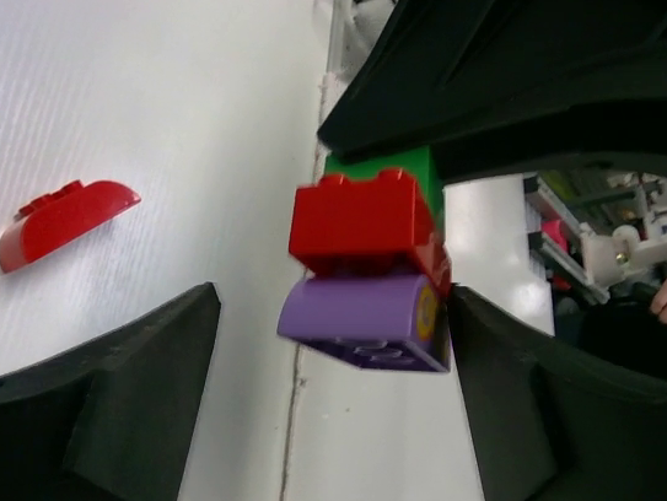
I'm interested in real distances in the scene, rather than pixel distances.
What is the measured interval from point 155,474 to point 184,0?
1.080 ft

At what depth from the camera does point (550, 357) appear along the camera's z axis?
0.088 m

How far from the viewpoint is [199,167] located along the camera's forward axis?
32.5 cm

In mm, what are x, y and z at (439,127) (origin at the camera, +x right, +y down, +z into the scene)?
(28, -33, 126)

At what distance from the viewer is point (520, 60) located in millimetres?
117

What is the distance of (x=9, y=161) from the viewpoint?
239 mm

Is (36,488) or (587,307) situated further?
(587,307)

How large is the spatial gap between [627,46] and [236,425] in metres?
0.290

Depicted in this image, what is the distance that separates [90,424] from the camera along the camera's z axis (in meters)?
0.084

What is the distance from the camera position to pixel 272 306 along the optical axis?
0.352 metres

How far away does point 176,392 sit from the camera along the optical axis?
0.123 m

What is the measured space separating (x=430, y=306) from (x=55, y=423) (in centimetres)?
8.1

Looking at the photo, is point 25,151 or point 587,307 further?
point 587,307

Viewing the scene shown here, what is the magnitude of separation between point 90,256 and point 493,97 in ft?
0.739

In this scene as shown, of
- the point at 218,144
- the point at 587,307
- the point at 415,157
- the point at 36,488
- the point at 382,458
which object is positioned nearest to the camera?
the point at 36,488

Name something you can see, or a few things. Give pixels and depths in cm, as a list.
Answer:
- loose curved red lego (65, 220): 22.6 cm
- purple brick (360, 318): 10.7 cm

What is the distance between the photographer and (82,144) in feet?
0.879

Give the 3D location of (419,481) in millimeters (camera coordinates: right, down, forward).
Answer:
(80, 214, 445)
